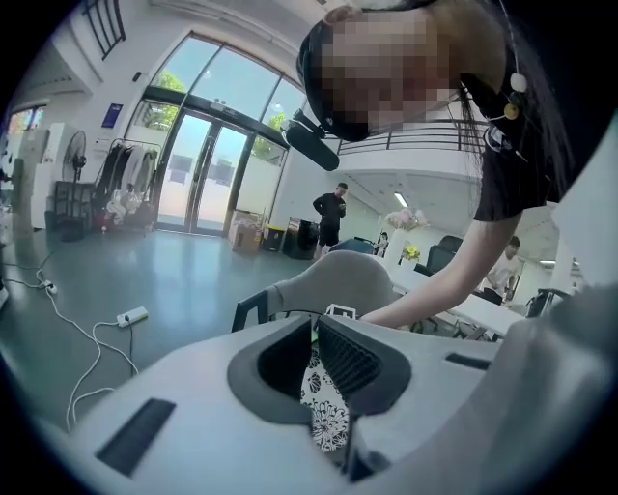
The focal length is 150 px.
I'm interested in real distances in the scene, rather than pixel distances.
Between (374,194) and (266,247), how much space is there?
4.308 meters

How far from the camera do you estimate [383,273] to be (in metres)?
0.472

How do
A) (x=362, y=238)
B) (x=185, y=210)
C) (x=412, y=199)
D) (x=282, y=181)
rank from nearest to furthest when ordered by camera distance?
(x=185, y=210) < (x=282, y=181) < (x=412, y=199) < (x=362, y=238)

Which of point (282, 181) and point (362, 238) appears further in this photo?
point (362, 238)

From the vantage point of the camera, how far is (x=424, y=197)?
3.412 meters

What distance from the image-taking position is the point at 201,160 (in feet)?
7.058

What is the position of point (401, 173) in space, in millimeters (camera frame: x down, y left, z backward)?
(-1418, -1790, -2432)

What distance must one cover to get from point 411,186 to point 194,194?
492.9cm

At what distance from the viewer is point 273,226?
9.899 feet

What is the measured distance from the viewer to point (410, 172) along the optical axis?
87.65 inches

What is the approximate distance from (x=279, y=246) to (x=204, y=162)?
226.8 cm

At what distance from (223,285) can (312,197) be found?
2998mm

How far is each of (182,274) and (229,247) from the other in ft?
4.094

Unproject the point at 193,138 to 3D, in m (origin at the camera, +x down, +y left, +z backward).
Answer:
(-1.975, 2.147, -1.902)

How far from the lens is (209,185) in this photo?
2.398 meters

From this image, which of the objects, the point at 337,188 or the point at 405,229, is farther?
the point at 337,188

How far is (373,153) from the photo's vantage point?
8.808 ft

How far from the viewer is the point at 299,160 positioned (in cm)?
315.5

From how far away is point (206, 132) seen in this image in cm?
199.9

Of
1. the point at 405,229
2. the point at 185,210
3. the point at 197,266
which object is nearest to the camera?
the point at 405,229

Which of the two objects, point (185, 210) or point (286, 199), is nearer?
point (185, 210)

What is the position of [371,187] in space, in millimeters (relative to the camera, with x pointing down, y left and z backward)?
(-1908, -1992, -4371)

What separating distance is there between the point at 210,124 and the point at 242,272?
2.860 metres
